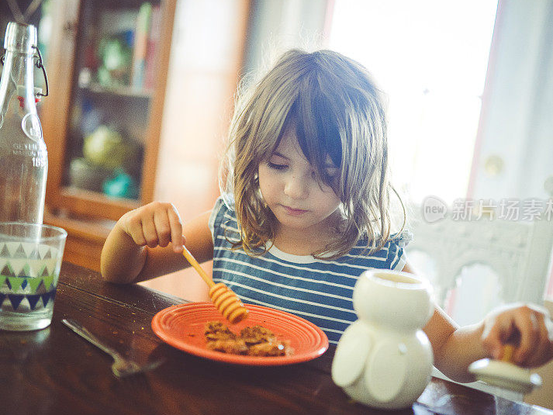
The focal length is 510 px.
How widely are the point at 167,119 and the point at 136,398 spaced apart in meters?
1.61

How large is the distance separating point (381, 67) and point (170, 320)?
1.70m

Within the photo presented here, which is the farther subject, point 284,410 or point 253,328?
point 253,328

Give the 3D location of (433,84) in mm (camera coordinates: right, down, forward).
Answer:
(616, -485, 2013)

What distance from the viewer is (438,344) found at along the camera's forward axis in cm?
80

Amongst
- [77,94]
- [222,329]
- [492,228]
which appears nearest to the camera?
[222,329]

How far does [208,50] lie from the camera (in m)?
2.06

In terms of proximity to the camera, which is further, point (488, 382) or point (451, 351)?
point (451, 351)

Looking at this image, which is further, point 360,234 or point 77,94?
point 77,94

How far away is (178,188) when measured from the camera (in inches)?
82.1

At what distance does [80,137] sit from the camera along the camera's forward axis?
7.70 ft

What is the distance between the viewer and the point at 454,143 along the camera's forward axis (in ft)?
6.52

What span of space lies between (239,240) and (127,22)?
4.95ft

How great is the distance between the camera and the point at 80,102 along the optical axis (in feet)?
7.55

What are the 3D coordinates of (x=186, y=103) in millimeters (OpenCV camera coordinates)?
(-356, -411, 2041)

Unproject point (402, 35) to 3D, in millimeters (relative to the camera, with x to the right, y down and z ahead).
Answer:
(502, -687, 2045)

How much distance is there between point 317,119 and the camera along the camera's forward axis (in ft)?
2.89

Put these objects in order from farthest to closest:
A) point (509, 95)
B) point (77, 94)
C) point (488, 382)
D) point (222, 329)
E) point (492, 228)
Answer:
1. point (77, 94)
2. point (509, 95)
3. point (492, 228)
4. point (222, 329)
5. point (488, 382)

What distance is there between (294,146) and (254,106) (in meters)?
0.16

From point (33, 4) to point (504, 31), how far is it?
2.14 metres

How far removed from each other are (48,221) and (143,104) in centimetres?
66

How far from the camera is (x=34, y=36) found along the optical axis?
28.1 inches

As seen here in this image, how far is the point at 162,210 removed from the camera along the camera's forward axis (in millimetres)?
823
